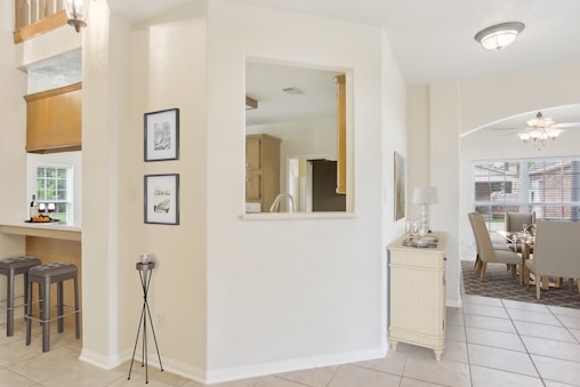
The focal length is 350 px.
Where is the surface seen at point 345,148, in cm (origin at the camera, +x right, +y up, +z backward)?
(47, 38, -309)

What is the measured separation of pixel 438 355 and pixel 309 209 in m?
3.16

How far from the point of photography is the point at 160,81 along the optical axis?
2673mm

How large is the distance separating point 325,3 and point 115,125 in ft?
6.00

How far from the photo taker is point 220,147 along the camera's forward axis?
2514mm

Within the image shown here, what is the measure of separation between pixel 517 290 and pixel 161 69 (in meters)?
5.34

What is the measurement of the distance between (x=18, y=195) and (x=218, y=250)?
2675 millimetres

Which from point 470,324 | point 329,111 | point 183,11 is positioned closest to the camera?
point 183,11

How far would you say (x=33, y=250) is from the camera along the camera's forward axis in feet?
12.1

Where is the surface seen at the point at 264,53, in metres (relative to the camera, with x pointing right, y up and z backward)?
(-0.20, 1.05, -2.65)

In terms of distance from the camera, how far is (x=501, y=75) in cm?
434

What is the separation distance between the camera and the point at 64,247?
3.49 metres

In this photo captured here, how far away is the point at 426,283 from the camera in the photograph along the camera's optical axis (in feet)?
9.59

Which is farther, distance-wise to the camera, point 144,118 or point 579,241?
point 579,241

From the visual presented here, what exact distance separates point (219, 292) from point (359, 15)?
238 centimetres

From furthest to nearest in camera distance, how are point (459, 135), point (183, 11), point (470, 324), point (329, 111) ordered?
point (329, 111) > point (459, 135) > point (470, 324) > point (183, 11)

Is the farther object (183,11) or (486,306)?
(486,306)

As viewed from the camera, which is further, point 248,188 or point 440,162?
point 248,188

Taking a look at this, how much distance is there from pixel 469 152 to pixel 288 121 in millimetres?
4125

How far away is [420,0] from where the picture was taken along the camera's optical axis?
8.69ft

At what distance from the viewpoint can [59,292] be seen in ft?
10.3

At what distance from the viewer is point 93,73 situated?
107 inches

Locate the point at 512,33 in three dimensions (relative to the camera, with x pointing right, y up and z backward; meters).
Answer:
(1.82, 1.31, -3.04)
